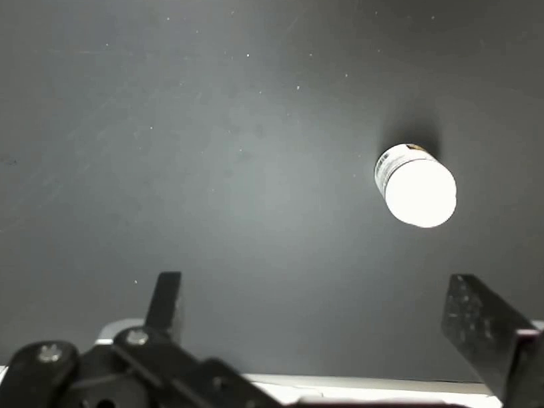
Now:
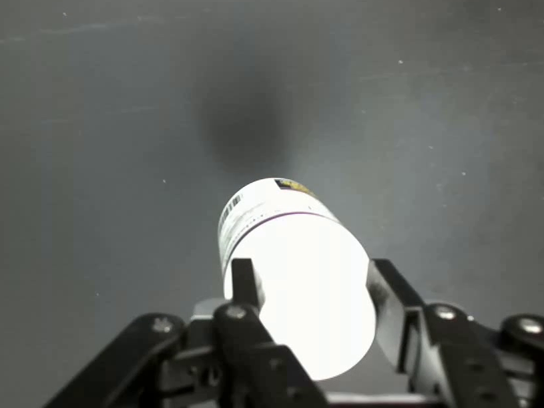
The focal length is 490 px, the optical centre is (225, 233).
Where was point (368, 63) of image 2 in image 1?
[80, 39]
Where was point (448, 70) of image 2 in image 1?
[132, 52]
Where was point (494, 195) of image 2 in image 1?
[168, 144]
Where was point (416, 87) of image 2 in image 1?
[112, 60]
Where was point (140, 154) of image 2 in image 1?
out of view
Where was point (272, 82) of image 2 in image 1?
[17, 41]
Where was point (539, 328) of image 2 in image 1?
on the gripper
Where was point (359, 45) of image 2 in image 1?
[74, 24]
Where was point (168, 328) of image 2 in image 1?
on the gripper
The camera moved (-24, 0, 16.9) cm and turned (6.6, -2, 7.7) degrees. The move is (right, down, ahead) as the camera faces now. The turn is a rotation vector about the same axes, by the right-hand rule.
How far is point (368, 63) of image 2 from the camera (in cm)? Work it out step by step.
Same point in image 1: (80, 39)
Lens distortion: small
Corrected for the turn = (80, 39) rotated by (-6.6, 2, -7.7) degrees = (83, 122)
Disparity in x = 83 − 368 = -285 px
Pixels from centre = 83 − 225 = -142 px
Depth = (focal length × move right − pixels from centre × move ahead) / disparity = (490 × (-24) − (-142) × 16.9) / (-285) = (-11760 − (-2399.8)) / (-285) = -9360.2 / (-285) = 32.8 cm
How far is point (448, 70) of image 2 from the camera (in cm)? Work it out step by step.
Same point in image 1: (132, 52)
Lens distortion: small
Corrected for the turn = (132, 52) rotated by (-6.6, 2, -7.7) degrees = (134, 127)
Disparity in x = 134 − 448 = -314 px
Pixels from centre = 134 − 225 = -91 px
Depth = (focal length × move right − pixels from centre × move ahead) / disparity = (490 × (-24) − (-91) × 16.9) / (-314) = (-11760 − (-1537.9)) / (-314) = -10222.1 / (-314) = 32.6 cm
